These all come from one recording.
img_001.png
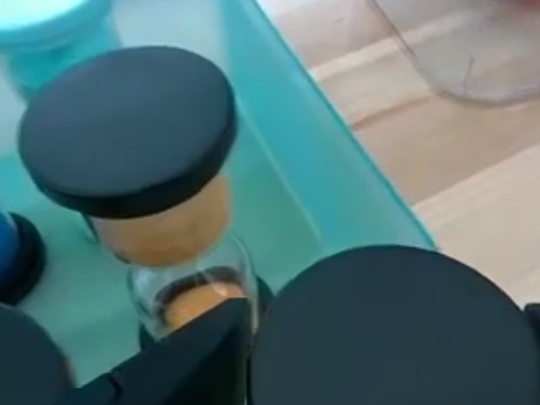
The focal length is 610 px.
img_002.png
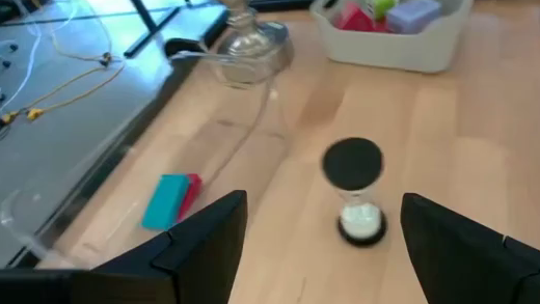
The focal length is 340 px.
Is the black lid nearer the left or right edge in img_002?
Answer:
right
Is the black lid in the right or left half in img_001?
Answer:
left
